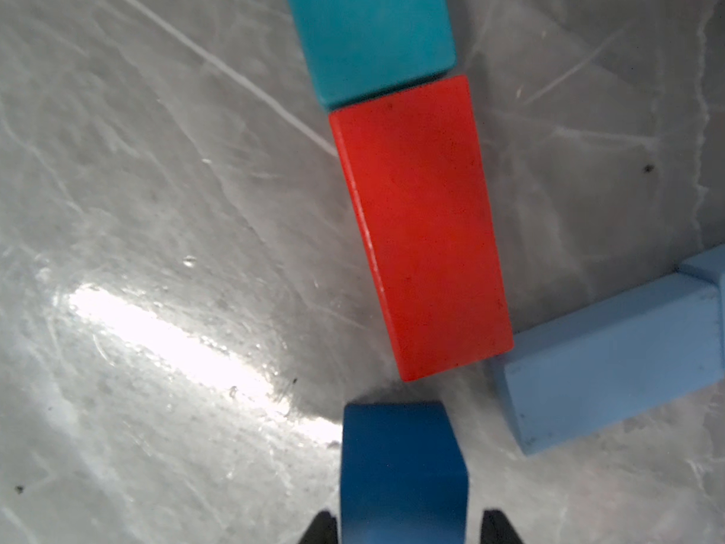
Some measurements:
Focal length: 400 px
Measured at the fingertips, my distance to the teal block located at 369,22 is 10.4 centimetres.
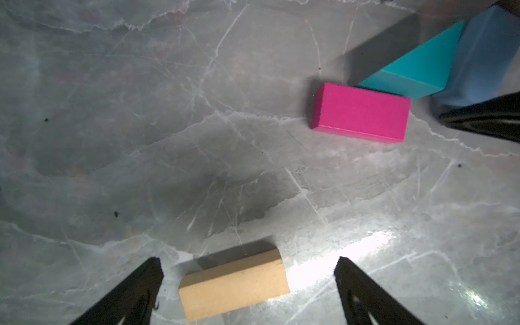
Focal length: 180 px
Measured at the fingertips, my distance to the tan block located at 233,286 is 4.7 centimetres.
